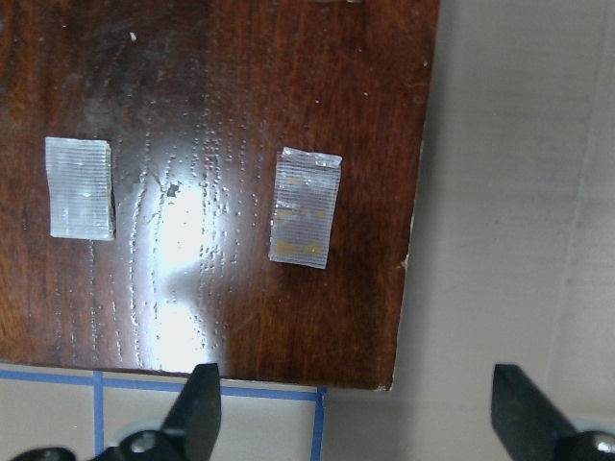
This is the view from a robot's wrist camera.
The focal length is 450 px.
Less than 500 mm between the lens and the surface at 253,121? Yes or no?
Yes
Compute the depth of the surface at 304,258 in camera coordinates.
233 mm
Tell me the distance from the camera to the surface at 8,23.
207 mm
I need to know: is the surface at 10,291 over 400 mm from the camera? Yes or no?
No
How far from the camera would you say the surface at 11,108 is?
215 mm
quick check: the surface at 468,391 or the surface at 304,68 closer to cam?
The surface at 304,68
